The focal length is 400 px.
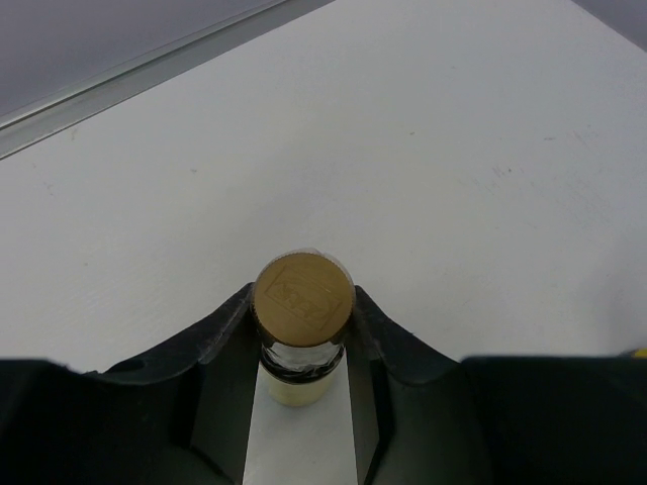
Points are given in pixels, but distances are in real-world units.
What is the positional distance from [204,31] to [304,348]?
36.0cm

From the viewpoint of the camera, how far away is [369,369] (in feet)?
0.261

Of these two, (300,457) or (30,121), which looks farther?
(30,121)

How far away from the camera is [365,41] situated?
36.3cm

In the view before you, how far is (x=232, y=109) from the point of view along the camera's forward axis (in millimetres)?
320

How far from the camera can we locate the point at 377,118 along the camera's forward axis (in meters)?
0.328

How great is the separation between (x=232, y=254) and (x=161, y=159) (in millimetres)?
96

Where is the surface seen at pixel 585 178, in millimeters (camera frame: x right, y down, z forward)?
(218, -58, 320)

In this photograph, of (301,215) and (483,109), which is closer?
(301,215)

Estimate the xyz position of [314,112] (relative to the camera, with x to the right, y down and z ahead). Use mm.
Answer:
(-4, -112, 325)

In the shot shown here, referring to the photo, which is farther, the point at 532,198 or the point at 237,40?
the point at 237,40

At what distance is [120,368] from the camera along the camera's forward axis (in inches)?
2.88

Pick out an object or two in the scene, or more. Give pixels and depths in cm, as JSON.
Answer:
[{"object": "slim yellow tan-capped bottle", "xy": [303, 296], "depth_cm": 10.5}]

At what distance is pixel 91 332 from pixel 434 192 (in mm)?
255

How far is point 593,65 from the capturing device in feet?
1.232

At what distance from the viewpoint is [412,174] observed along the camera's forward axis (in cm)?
30.8

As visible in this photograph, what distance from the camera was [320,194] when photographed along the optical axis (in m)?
0.294

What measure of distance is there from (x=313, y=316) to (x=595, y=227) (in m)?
0.294
